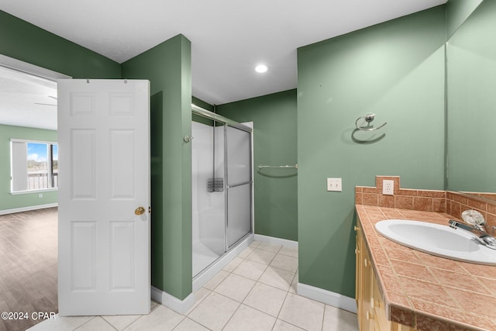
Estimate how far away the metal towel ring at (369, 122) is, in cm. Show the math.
Edge pixels: (354, 122), (387, 122)
Real span ~ 26.8 cm
Span in pixels = 387 - 354 = 33 px
Focal length ~ 180 px
Depth = focal length * real span / span in pixels = 180 * 26.8 / 33 = 146.2 cm
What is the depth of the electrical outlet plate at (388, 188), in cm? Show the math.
Edge pixels: (388, 179), (388, 195)
Real span ~ 12.4 cm
Span in pixels = 195 - 179 = 16 px
Depth = focal length * real span / span in pixels = 180 * 12.4 / 16 = 139.5 cm
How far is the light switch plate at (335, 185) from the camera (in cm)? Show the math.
Edge pixels: (326, 184), (342, 184)
Real span ~ 13.8 cm
Span in pixels = 342 - 326 = 16 px
Depth = focal length * real span / span in pixels = 180 * 13.8 / 16 = 155.2 cm
